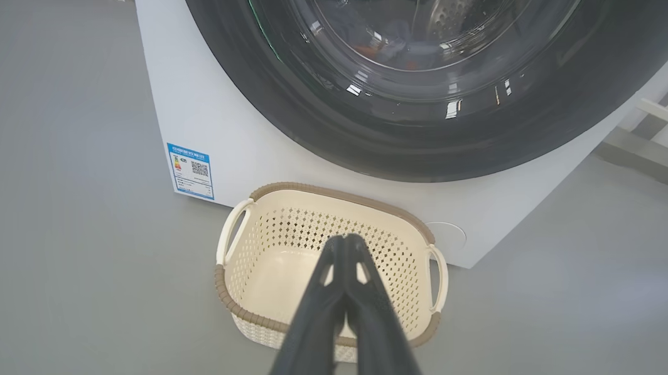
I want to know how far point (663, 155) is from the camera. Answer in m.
approximately 1.155 m
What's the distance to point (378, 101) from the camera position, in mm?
approximately 346 mm
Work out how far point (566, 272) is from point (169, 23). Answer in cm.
approximately 83.4 cm
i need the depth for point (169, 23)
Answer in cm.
approximately 34.5 cm
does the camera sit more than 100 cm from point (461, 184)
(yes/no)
no
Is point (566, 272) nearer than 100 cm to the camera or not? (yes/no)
yes
